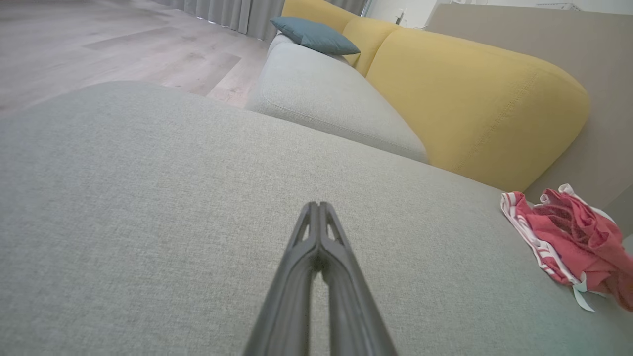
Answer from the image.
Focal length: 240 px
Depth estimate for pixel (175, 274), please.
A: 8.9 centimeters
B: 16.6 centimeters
B
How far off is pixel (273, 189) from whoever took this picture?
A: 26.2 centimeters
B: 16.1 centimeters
A
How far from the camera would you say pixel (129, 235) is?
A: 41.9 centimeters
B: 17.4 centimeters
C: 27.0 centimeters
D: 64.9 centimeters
B
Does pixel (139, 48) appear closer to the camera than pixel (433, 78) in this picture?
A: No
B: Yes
A
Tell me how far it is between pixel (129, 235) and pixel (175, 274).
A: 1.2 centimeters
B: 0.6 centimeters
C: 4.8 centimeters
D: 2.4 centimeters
C
